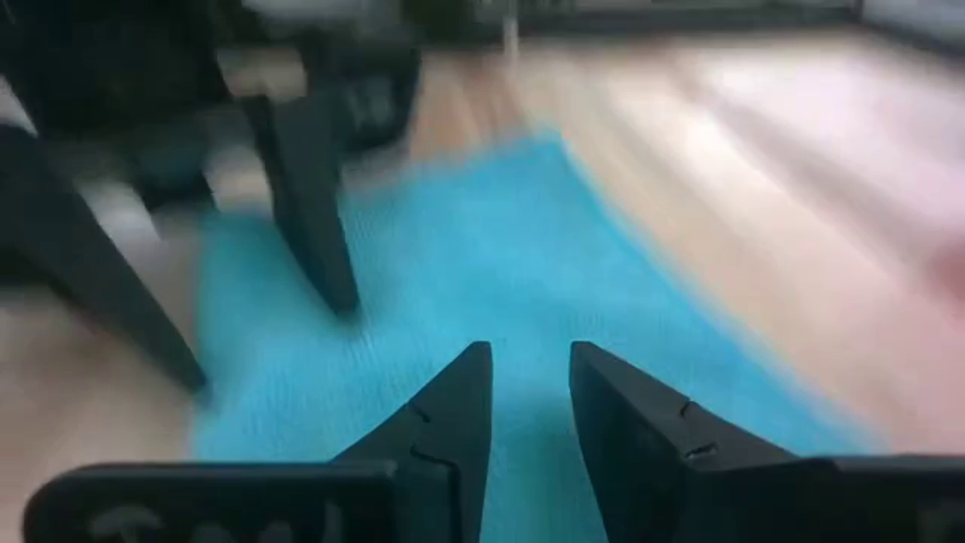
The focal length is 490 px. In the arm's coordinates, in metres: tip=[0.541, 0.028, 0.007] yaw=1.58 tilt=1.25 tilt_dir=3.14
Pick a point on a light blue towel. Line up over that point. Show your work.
Light blue towel: pixel (493, 257)
Going straight down, the gripper lands at: (523, 419)
Error right in the image ≈ -0.007 m
Error up in the image ≈ 0.066 m
Image right, in the arm's axes = (cos(yaw), sin(yaw)) = (cos(1.58), sin(1.58)) = (-0.009, 1.000)
Image up, in the arm's axes = (-sin(yaw), cos(yaw)) = (-1.000, -0.009)
Move = error right * image right + error up * image up = -0.007 * (-0.009, 1.000) + 0.066 * (-1.000, -0.009) = (-0.066, -0.008) m
Target = tip + move = (0.541, 0.028) + (-0.066, -0.008) = (0.475, 0.020) m
Length of the move = sqrt((-0.066)^2 + (-0.008)^2) = 0.066 m
Already lined up (within 0.02 m)? 0.066 >= 0.02, so no
